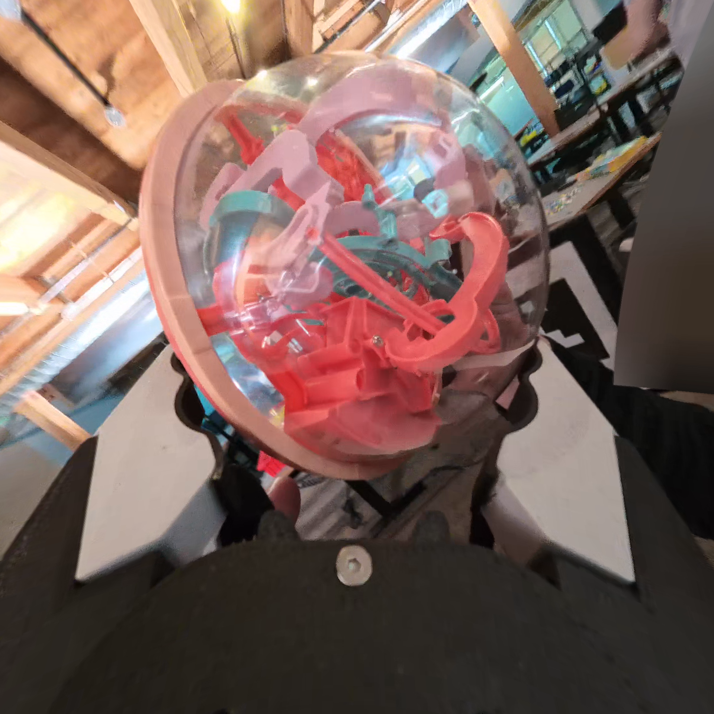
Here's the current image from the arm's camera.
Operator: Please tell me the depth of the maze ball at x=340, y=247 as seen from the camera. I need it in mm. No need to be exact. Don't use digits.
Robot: Eighty-four millimetres.
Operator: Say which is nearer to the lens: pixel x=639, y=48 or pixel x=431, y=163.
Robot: Pixel x=431, y=163.
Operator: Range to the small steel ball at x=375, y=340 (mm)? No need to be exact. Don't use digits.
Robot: Eighty-five millimetres.
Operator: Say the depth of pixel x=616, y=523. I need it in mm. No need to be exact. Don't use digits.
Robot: Fifty-eight millimetres.
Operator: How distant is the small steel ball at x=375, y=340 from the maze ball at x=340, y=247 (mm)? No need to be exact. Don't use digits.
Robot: Twenty-eight millimetres.
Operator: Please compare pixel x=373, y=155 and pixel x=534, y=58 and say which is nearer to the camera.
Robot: Pixel x=373, y=155.
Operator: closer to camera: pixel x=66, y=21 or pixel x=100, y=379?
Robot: Pixel x=66, y=21.
